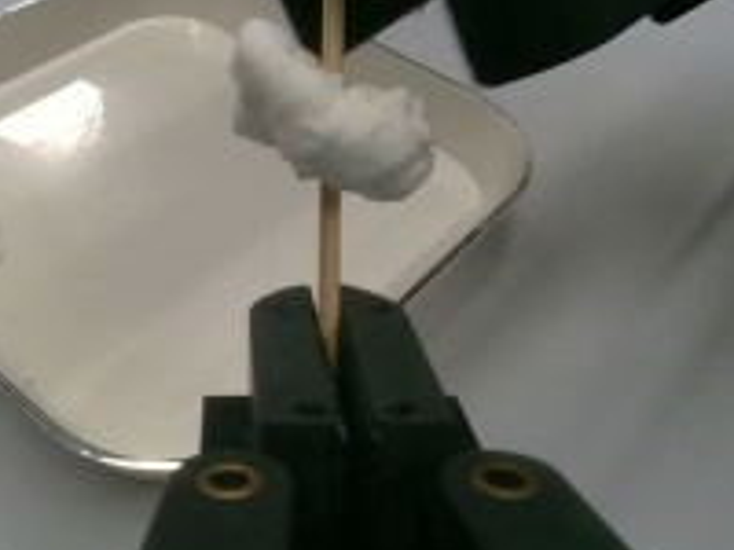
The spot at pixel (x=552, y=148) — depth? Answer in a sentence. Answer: The z-distance from the camera to the spot at pixel (x=552, y=148) is 0.253 m.
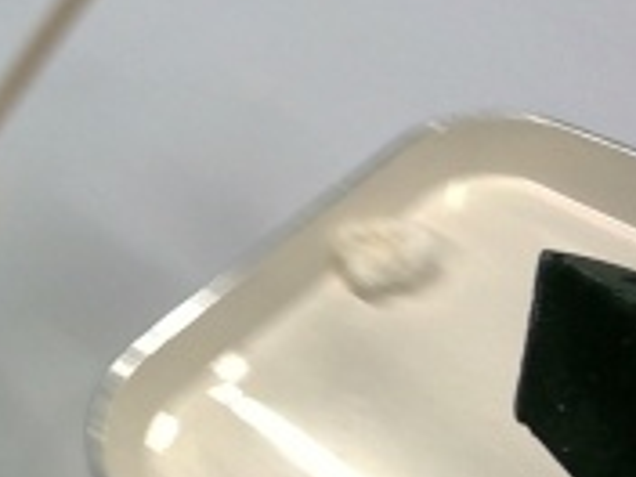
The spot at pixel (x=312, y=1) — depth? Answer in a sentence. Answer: The z-distance from the camera to the spot at pixel (x=312, y=1) is 0.329 m.
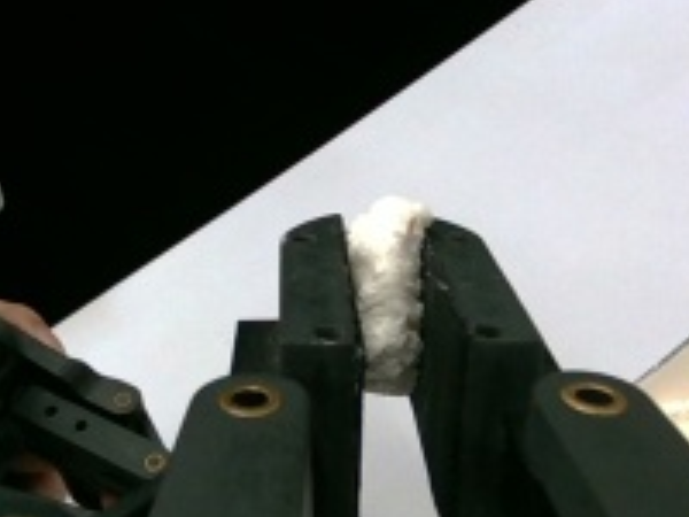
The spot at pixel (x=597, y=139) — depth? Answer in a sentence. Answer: The z-distance from the camera to the spot at pixel (x=597, y=139) is 0.369 m.
